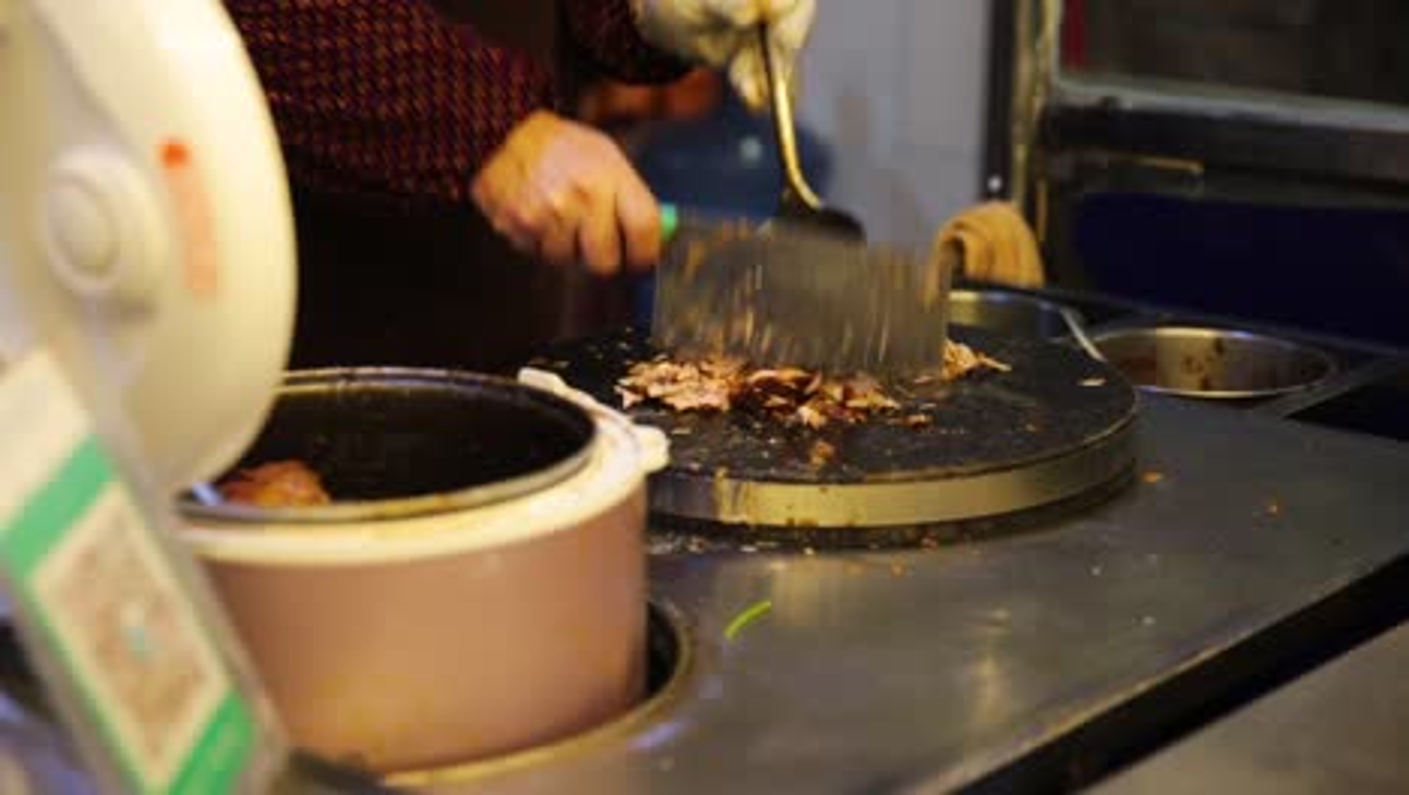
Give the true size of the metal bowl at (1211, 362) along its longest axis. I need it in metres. 0.2 metres
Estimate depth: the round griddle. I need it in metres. 1.9 metres
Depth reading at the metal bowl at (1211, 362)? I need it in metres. 2.4 metres
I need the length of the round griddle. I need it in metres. 0.4 metres
